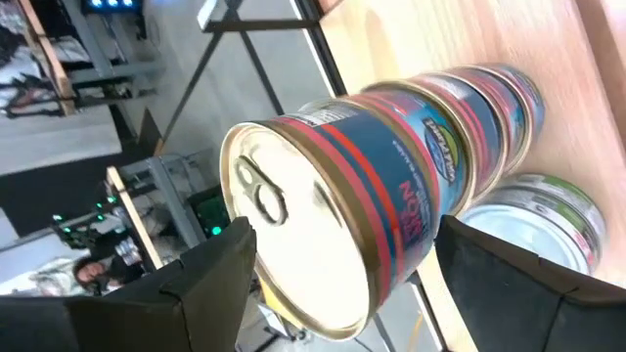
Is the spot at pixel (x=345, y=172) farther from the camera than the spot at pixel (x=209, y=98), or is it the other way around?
the spot at pixel (x=209, y=98)
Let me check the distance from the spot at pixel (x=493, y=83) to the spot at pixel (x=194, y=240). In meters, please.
2.57 meters
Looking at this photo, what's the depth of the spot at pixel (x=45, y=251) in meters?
3.15 meters
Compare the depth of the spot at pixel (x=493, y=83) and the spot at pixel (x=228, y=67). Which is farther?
the spot at pixel (x=228, y=67)
